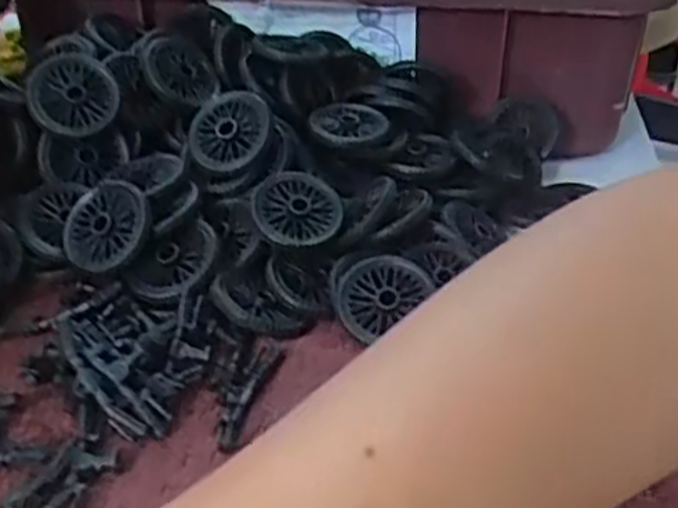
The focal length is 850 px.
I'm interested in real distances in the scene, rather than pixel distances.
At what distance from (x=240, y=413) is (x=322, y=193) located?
0.11 m

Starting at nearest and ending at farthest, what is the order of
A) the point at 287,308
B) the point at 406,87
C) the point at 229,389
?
the point at 229,389
the point at 287,308
the point at 406,87

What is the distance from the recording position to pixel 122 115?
0.37 meters

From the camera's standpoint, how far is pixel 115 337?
0.991ft

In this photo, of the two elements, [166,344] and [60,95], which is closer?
[166,344]

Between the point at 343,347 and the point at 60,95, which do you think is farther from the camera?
the point at 60,95

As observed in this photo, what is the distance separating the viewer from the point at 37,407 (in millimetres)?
286

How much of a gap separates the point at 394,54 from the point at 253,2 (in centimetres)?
7.7

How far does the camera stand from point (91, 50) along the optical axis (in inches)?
15.39

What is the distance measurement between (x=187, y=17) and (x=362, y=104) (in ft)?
0.35

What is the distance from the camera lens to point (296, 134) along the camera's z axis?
0.38 m

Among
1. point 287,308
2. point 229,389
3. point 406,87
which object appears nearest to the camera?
point 229,389

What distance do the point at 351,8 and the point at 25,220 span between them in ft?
0.62

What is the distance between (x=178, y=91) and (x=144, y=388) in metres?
0.16

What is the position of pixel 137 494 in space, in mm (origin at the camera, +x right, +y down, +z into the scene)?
(-60, 72, 255)

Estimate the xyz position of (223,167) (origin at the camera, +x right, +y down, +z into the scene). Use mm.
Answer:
(-48, -36, 354)

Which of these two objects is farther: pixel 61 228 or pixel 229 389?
pixel 61 228

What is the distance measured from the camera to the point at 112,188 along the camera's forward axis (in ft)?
1.09

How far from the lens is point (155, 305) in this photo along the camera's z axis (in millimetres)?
321

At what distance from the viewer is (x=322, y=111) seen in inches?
15.69

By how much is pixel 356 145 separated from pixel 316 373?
0.399 ft

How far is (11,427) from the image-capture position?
0.28 m

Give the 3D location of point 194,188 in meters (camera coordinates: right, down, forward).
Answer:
(-0.059, -0.027, 0.349)
